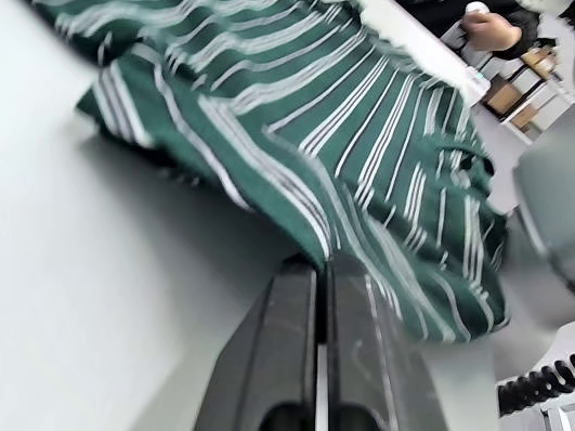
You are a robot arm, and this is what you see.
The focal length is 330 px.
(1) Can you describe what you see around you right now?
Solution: A green fabric item with white stripes is spread out and bunched up on a white surface, with my dark gripper fingers right at its near edge. In the background there are some brown boxes, a person's hand holding something white, and a black coiled cable off to the right.
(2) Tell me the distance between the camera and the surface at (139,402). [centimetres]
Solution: About 8.8 centimeters.
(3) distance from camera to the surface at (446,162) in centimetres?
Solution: Maybe 26.5 centimeters.
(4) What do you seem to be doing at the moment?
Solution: I seem to be gripping or handling a piece of fabric, perhaps to fold or straighten it.
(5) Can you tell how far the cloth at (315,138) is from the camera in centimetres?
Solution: Its depth is about 19.2 centimeters.
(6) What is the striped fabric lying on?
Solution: It is lying on a white surface that looks like a tabletop.
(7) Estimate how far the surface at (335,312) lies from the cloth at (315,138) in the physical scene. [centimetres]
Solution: approx 14.3 centimeters
